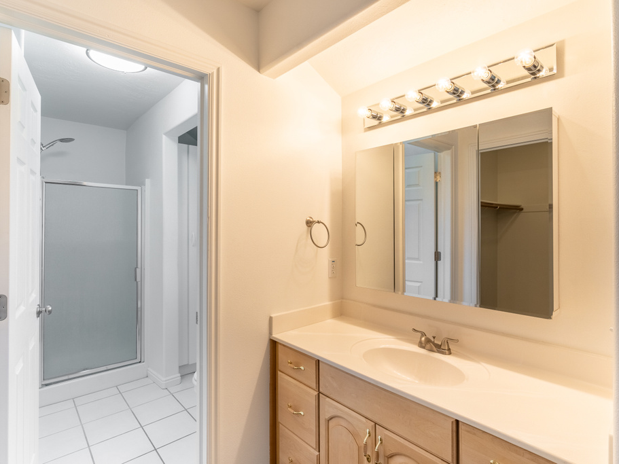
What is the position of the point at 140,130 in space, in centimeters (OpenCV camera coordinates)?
(-160, -96, 302)

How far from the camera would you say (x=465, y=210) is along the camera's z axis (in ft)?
4.37

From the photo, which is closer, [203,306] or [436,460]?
[436,460]

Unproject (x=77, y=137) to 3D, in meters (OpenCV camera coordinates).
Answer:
(-2.26, -0.92, 3.11)

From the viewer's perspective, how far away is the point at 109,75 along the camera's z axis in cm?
218

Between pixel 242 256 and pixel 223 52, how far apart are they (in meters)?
0.91

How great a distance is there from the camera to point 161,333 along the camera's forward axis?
2.73 meters

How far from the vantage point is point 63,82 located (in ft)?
7.50

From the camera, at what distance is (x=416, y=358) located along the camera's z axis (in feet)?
4.52

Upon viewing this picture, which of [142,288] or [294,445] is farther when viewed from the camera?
[142,288]

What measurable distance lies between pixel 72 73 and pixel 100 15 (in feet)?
4.67

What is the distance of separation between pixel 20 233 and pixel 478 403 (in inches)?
67.7

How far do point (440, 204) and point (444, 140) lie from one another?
0.90ft

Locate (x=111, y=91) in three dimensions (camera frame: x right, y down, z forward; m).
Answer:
(-1.52, -1.08, 2.44)

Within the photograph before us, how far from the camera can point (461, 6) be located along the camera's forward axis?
4.11 feet

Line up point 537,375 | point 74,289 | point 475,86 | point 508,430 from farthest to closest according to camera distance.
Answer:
point 74,289 → point 475,86 → point 537,375 → point 508,430

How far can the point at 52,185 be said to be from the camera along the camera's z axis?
255 centimetres

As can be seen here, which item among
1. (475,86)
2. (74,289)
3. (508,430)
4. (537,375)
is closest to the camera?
(508,430)

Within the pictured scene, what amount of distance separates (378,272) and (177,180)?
6.52 ft

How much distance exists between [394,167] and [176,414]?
2261 mm

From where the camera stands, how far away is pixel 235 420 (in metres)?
1.44

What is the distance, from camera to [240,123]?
1.46 m
